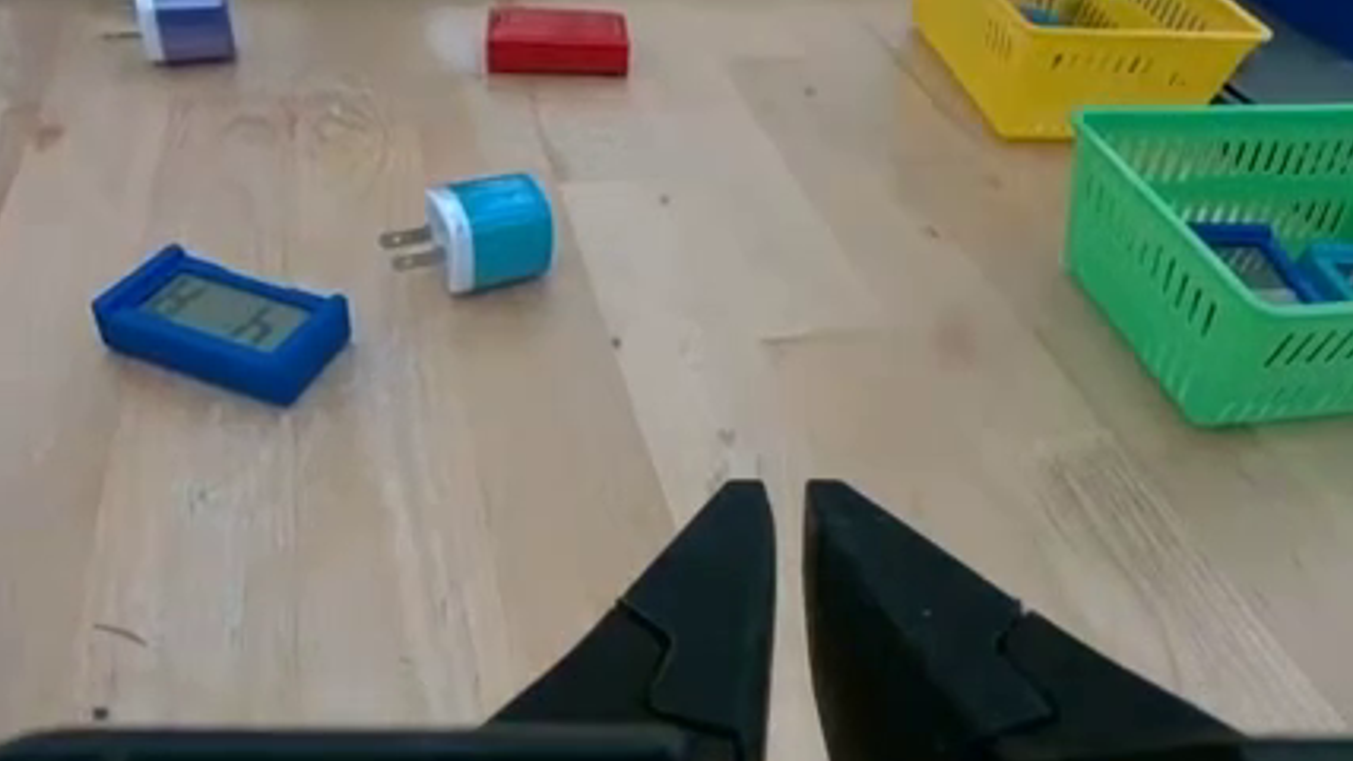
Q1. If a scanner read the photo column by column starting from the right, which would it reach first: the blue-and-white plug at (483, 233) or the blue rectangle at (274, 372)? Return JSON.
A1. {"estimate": "the blue-and-white plug"}

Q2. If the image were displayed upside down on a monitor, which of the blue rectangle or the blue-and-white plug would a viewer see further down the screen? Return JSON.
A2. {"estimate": "the blue-and-white plug"}

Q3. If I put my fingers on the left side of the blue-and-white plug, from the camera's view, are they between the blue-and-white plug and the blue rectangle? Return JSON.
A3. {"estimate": "yes"}

